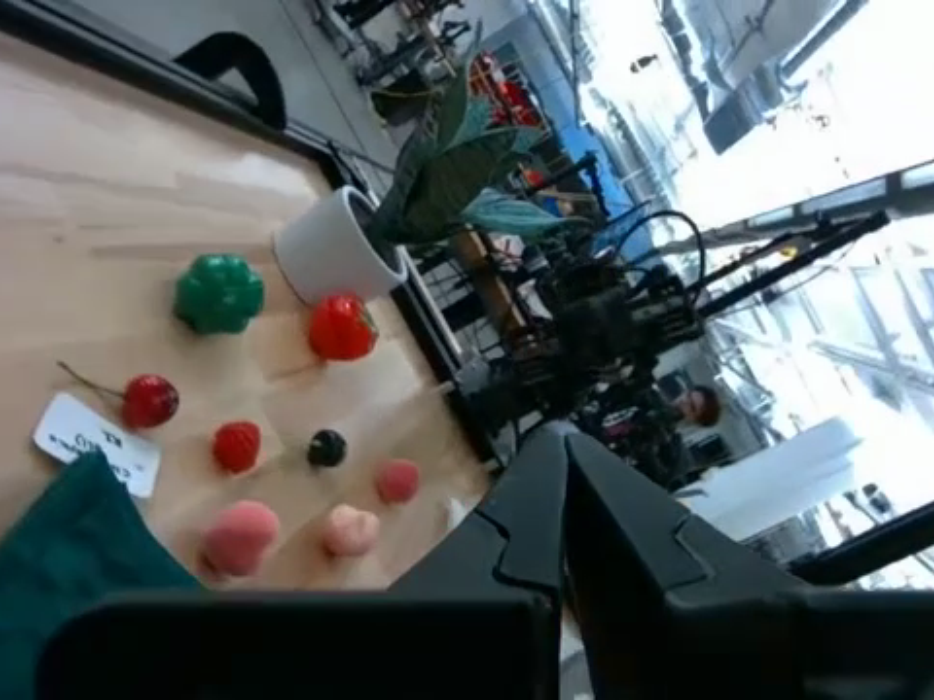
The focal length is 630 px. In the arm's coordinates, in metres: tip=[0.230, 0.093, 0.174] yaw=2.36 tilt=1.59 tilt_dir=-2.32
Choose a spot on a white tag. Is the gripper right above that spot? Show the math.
White tag: at (72, 430)
Going straight down, the gripper lands: left of the picture
Error right in the picture ≈ -0.048 m, ignoring height (the point only appears right of the landing spot because of the viewpoint)
Error up in the picture ≈ 0.136 m
Picture right, in the arm's axes = (cos(yaw), sin(yaw)) = (cos(2.36), sin(2.36)) = (-0.710, 0.704)
Picture up, in the arm's axes = (-sin(yaw), cos(yaw)) = (-0.704, -0.710)
Move = error right × picture right + error up × picture up = -0.048 × (-0.710, 0.704) + 0.136 × (-0.704, -0.710) = (-0.062, -0.130) m
Goal = tip + move = (0.230, 0.093) + (-0.062, -0.130) = (0.168, -0.037) m
Distance to move = √((-0.062)² + (-0.130)²) = 0.144 m
Lined up (within 0.02 m)? 0.144 ≥ 0.02, so no
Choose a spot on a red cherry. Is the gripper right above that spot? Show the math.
Red cherry: at (150, 395)
Going straight down, the gripper lands: left of the picture
Error right in the picture ≈ -0.042 m, ignoring height (the point only appears right of the landing spot because of the viewpoint)
Error up in the picture ≈ 0.169 m
Picture right, in the arm's axes = (cos(yaw), sin(yaw)) = (cos(2.36), sin(2.36)) = (-0.710, 0.704)
Picture up, in the arm's axes = (-sin(yaw), cos(yaw)) = (-0.704, -0.710)
Move = error right × picture right + error up × picture up = -0.042 × (-0.710, 0.704) + 0.169 × (-0.704, -0.710) = (-0.089, -0.150) m
Goal = tip + move = (0.230, 0.093) + (-0.089, -0.150) = (0.141, -0.057) m
Distance to move = √((-0.089)² + (-0.150)²) = 0.174 m
Lined up (within 0.02 m)? 0.174 ≥ 0.02, so no
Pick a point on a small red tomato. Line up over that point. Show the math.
Small red tomato: at (341, 323)
Going straight down, the gripper lands: left of the picture
Error right in the picture ≈ -0.010 m, ignoring height (the point only appears right of the landing spot because of the viewpoint)
Error up in the picture ≈ 0.378 m
Picture right, in the arm's axes = (cos(yaw), sin(yaw)) = (cos(2.36), sin(2.36)) = (-0.710, 0.704)
Picture up, in the arm's axes = (-sin(yaw), cos(yaw)) = (-0.704, -0.710)
Move = error right × picture right + error up × picture up = -0.010 × (-0.710, 0.704) + 0.378 × (-0.704, -0.710) = (-0.259, -0.275) m
Goal = tip + move = (0.230, 0.093) + (-0.259, -0.275) = (-0.029, -0.182) m
Distance to move = √((-0.259)² + (-0.275)²) = 0.378 m
Lined up before moving (within 0.02 m)? 0.378 ≥ 0.02, so no
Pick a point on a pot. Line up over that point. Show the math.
Pot: at (331, 263)
Going straight down, the gripper lands: left of the picture
Error right in the picture ≈ -0.053 m, ignoring height (the point only appears right of the landing spot because of the viewpoint)
Error up in the picture ≈ 0.415 m
Picture right, in the arm's axes = (cos(yaw), sin(yaw)) = (cos(2.36), sin(2.36)) = (-0.710, 0.704)
Picture up, in the arm's axes = (-sin(yaw), cos(yaw)) = (-0.704, -0.710)
Move = error right × picture right + error up × picture up = -0.053 × (-0.710, 0.704) + 0.415 × (-0.704, -0.710) = (-0.255, -0.332) m
Goal = tip + move = (0.230, 0.093) + (-0.255, -0.332) = (-0.025, -0.239) m
Distance to move = √((-0.255)² + (-0.332)²) = 0.419 m
Lined up before moving (within 0.02 m)? 0.419 ≥ 0.02, so no
